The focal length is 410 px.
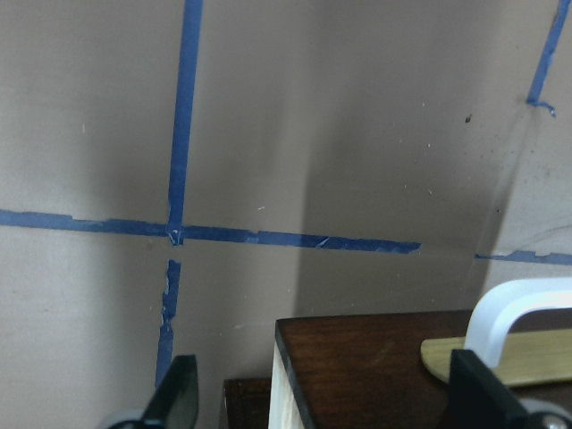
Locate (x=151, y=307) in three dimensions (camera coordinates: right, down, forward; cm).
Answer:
(-9.6, 6.4, 29.0)

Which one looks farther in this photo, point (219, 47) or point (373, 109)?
point (373, 109)

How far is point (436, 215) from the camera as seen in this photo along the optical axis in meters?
0.315

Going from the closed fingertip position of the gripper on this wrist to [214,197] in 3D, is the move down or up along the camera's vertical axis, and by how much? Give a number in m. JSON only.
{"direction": "up", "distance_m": 0.069}

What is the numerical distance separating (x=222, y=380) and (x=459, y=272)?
20.8 centimetres

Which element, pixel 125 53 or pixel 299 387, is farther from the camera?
pixel 125 53

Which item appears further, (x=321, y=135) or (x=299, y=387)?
(x=321, y=135)

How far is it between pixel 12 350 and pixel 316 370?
0.785ft

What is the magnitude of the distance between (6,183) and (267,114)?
16.1 centimetres

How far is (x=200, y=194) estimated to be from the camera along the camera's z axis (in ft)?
0.889

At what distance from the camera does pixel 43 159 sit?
24.4cm

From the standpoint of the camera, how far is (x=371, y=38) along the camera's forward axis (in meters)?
0.262

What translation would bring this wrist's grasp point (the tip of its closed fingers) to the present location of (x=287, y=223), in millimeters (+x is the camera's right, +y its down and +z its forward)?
(-13, -52, 131)

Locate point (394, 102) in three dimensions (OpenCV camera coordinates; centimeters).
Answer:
(7.1, -7.7, 27.9)

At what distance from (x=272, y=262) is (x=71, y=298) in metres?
0.136

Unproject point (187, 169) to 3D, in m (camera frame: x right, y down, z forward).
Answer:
(-0.064, -0.030, 0.264)

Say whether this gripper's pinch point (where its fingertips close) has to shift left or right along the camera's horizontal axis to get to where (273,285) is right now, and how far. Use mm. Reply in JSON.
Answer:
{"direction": "left", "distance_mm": 23}

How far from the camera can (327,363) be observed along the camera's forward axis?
0.492 feet

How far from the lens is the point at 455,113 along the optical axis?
291 mm

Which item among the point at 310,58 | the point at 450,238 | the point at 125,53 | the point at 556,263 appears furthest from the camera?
the point at 556,263

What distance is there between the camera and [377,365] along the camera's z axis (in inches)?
5.91

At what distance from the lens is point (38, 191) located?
0.818 feet

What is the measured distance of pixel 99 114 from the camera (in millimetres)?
243

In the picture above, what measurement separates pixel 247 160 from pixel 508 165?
0.652 feet

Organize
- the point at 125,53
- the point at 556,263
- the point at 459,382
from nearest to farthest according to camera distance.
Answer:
1. the point at 459,382
2. the point at 125,53
3. the point at 556,263

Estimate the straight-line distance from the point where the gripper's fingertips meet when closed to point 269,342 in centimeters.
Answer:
16.8

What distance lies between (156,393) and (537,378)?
5.21 inches
